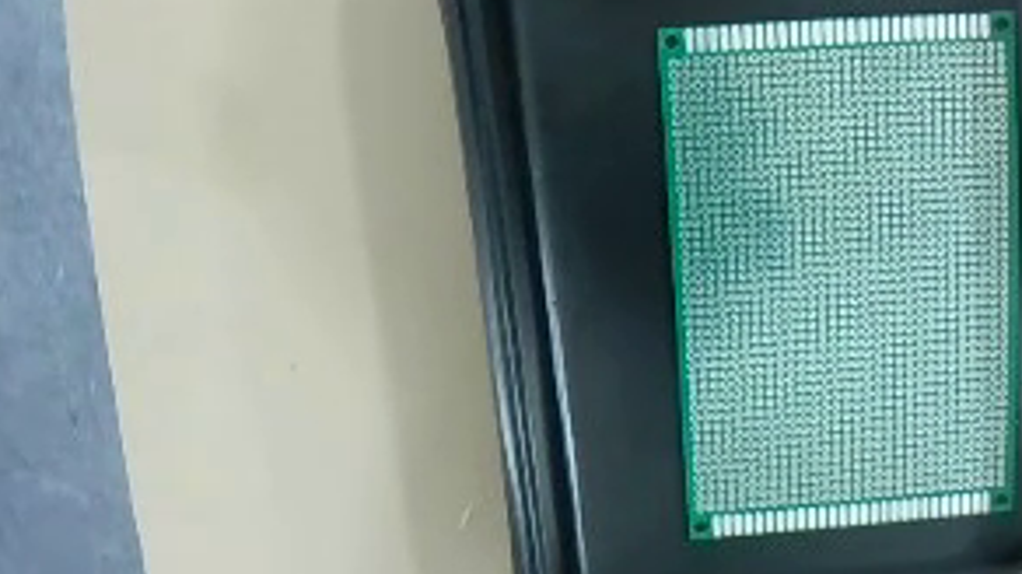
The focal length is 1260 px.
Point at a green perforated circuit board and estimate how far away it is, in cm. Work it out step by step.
Location: (845, 152)
Edge pixels: (836, 17), (867, 524)
Apparent size = √((867 − 836)² + (524 − 17)²) = 508 px
Physical size ≈ 11.9 cm
Distance from the camera = focal length × physical size / apparent size = 1260 × 11.9 / 508 = 29.5 cm
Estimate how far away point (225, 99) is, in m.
0.272
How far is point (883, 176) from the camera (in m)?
0.275
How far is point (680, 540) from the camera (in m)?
0.298
